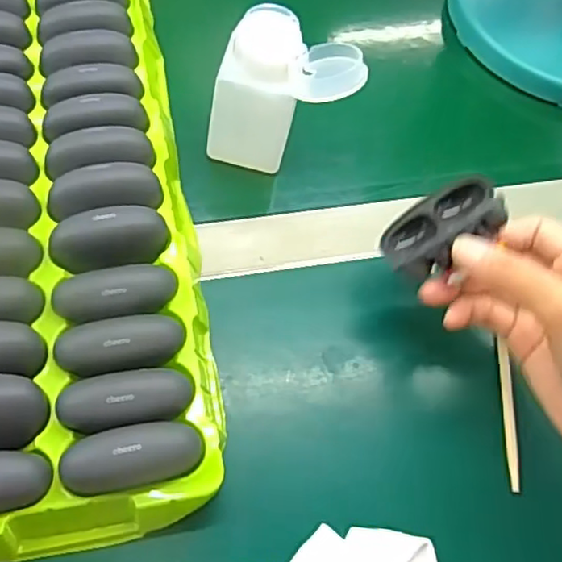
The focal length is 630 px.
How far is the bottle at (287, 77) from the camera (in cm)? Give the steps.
Endpoints: (291, 11), (209, 158)
Physical span ≈ 10.7 cm
Span in the image = √((291 - 209)² + (158 - 11)²) = 168 px
Distance from the camera = focal length × physical span / span in the image = 630 × 10.7 / 168 = 40.1 cm
